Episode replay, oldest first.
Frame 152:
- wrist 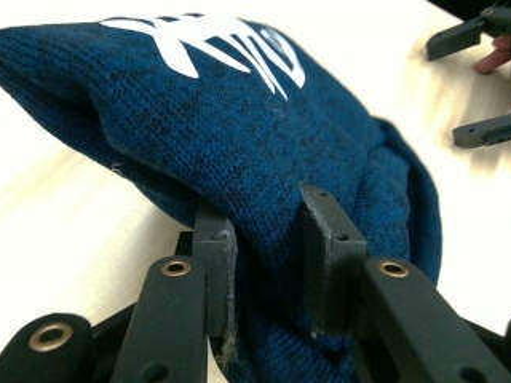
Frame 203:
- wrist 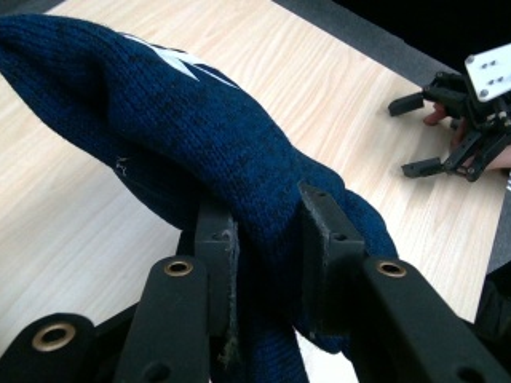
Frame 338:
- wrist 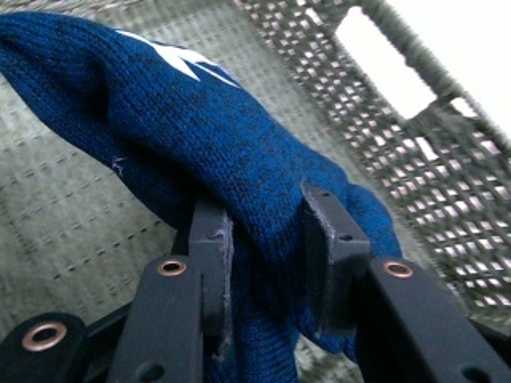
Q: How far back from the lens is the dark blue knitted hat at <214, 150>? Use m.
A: 0.086
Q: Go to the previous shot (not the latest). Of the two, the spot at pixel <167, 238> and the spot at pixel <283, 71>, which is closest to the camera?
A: spot at pixel <167, 238>
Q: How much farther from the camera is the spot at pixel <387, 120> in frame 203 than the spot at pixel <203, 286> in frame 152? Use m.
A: 0.405
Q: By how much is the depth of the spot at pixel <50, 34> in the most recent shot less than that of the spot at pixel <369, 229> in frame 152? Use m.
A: 0.045
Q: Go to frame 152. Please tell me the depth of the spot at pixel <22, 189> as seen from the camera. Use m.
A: 0.189
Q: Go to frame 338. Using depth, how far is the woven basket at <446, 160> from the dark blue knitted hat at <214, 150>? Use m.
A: 0.196
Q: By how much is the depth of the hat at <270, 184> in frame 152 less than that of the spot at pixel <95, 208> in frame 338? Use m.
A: 0.139
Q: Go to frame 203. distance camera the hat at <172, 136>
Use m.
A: 0.084
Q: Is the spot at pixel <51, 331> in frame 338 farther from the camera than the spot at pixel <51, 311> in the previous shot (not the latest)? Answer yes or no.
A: No
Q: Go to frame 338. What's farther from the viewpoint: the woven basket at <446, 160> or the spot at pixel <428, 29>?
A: spot at pixel <428, 29>
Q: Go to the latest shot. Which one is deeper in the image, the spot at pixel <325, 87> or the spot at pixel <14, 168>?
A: spot at pixel <325, 87>
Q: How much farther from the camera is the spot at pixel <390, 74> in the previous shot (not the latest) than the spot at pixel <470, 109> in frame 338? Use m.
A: 0.313
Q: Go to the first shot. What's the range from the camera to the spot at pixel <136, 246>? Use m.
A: 0.192
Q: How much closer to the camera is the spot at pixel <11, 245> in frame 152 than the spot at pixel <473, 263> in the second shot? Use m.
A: 0.220
